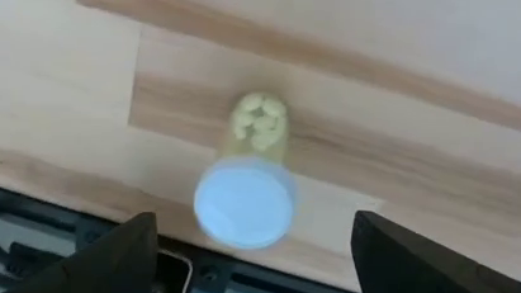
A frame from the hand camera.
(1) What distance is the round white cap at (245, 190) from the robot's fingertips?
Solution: 13 millimetres
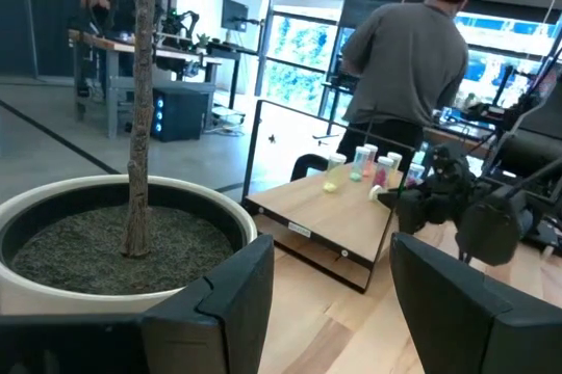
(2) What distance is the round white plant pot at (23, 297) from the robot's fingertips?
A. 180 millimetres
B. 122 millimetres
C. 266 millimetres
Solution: B.
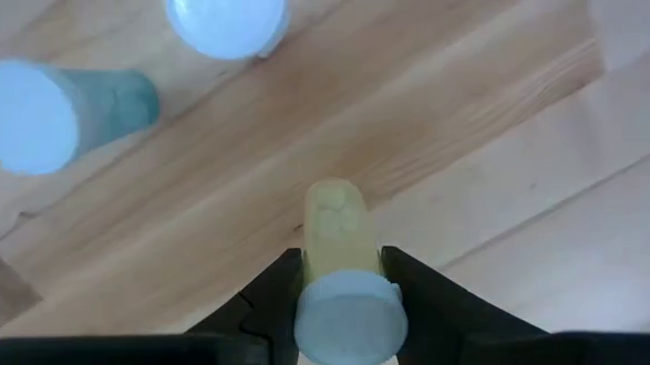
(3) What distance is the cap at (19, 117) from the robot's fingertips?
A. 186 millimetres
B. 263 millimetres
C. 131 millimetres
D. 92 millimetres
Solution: D.
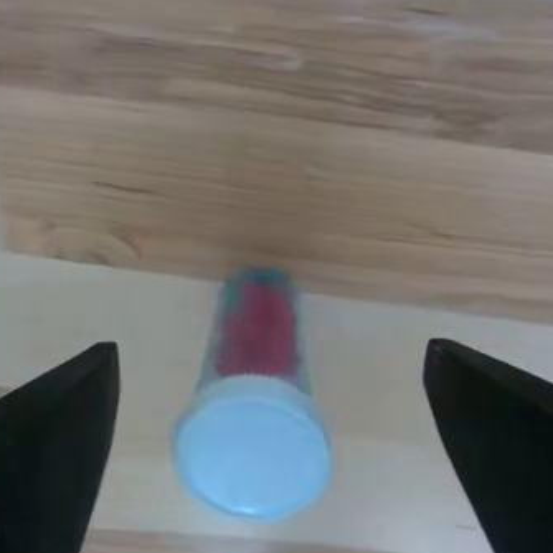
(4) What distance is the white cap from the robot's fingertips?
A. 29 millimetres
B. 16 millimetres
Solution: A.
